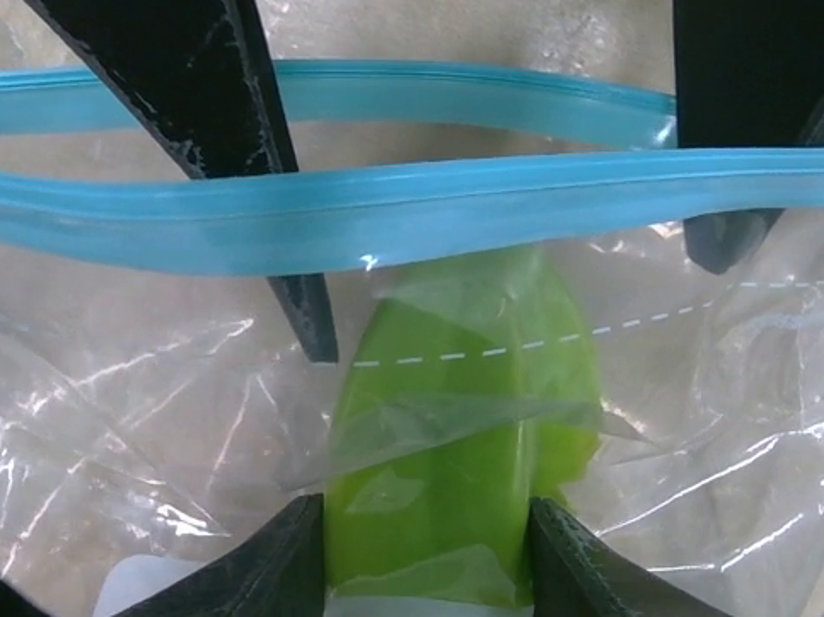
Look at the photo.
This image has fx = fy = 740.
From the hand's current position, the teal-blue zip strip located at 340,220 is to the left.
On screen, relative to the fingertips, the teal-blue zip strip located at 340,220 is higher.
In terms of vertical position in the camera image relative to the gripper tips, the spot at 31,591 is further down.
